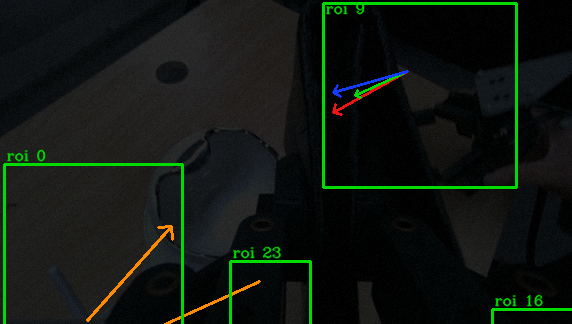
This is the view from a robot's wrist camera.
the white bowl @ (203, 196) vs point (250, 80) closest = the white bowl @ (203, 196)
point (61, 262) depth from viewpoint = 317 mm
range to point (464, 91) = 356 mm
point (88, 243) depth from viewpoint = 329 mm
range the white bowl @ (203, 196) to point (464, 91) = 340 mm
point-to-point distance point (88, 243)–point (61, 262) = 30 mm
